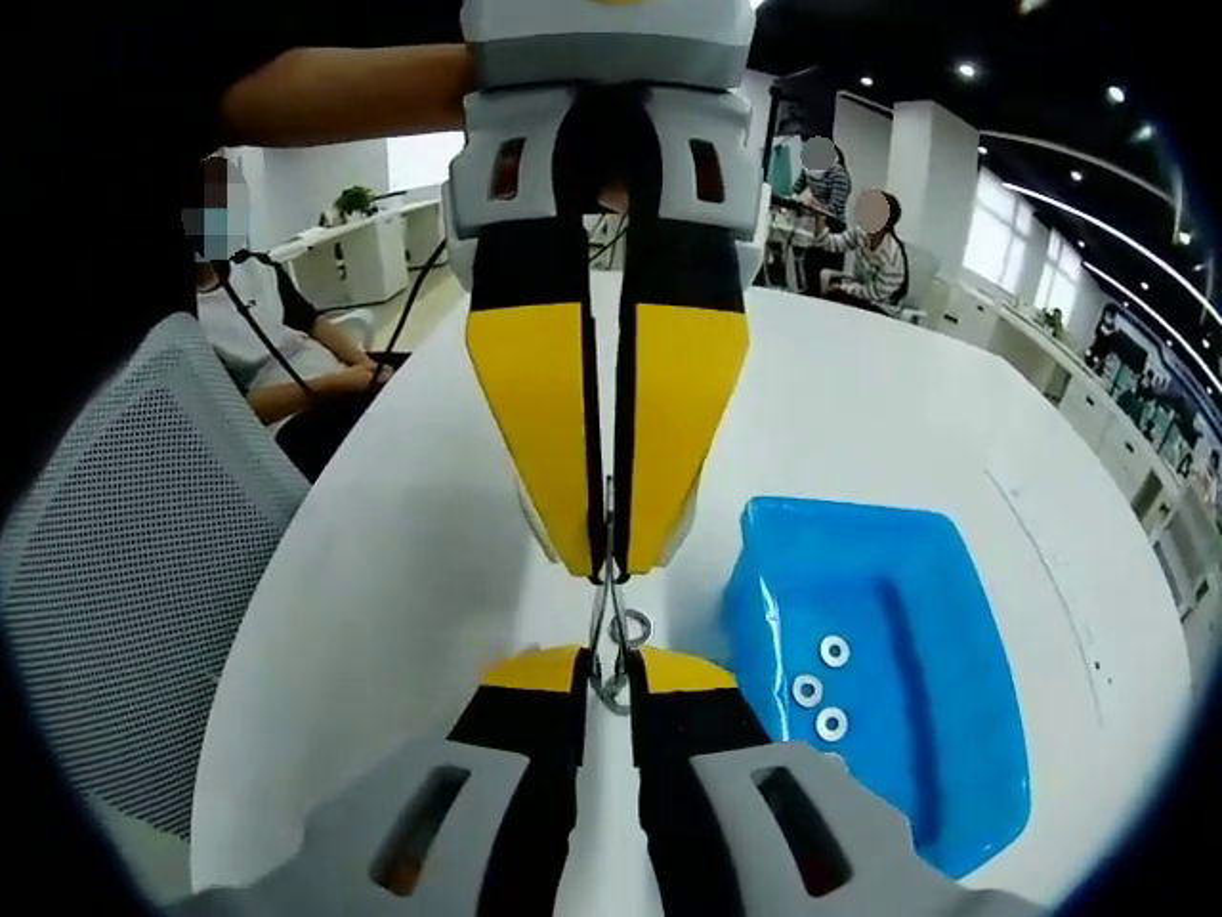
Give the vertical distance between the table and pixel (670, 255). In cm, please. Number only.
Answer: 15.0
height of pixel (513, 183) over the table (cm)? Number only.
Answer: 16.4
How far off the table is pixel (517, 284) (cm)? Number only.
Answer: 14.5
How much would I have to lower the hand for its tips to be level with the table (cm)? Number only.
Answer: 3.7
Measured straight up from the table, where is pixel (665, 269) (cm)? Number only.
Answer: 14.8
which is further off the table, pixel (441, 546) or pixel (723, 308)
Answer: pixel (723, 308)
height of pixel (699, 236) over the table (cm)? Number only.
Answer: 15.4
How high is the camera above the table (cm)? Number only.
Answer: 16.6
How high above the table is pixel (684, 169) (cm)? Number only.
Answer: 16.9
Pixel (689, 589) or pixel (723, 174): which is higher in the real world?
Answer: pixel (723, 174)
